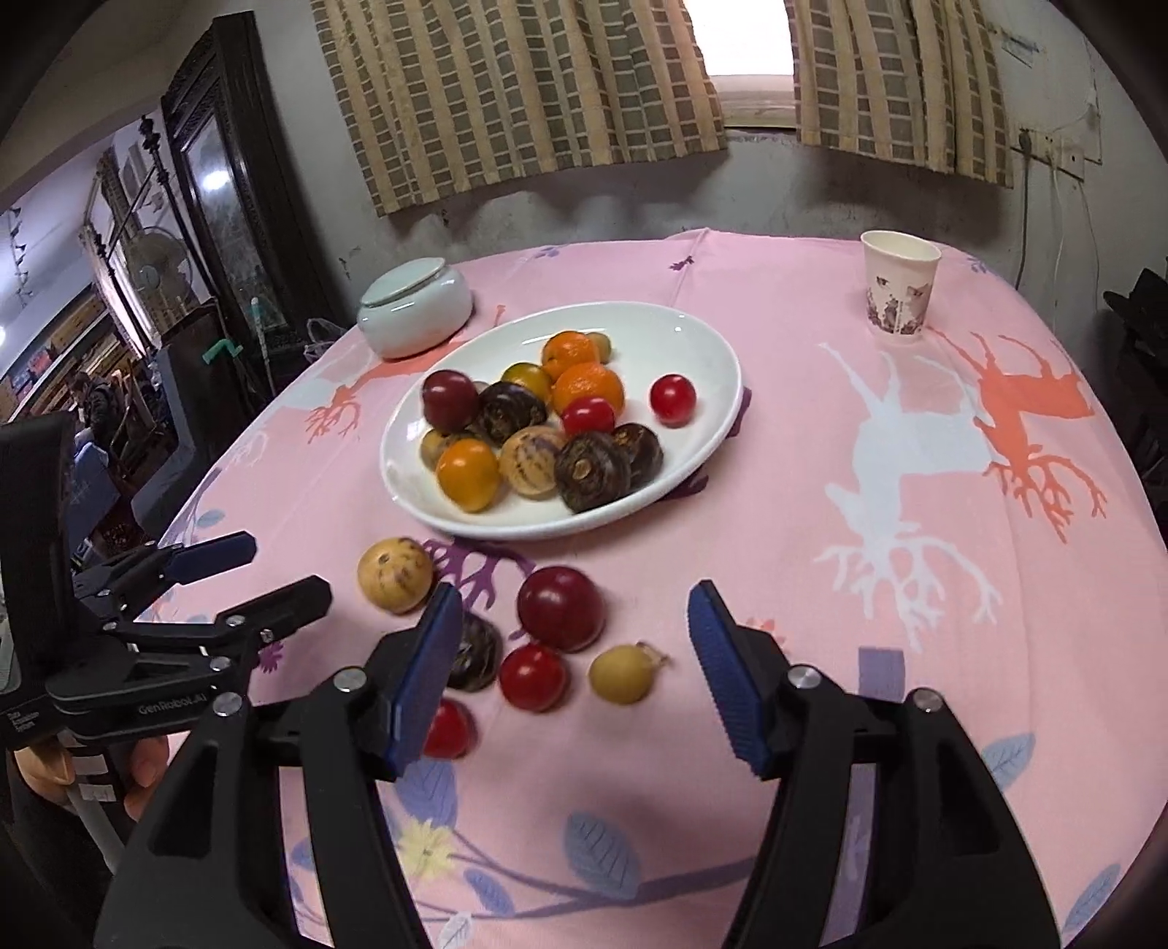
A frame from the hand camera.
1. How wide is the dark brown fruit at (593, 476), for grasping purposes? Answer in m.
0.039 metres
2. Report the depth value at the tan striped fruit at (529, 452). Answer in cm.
24.5 centimetres
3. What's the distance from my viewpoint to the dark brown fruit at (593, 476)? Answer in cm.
22.4 centimetres
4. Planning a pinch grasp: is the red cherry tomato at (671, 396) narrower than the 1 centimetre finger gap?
no
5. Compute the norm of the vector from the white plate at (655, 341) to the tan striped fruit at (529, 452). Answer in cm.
16.6 centimetres
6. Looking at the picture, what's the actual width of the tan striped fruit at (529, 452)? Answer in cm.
3.2 centimetres
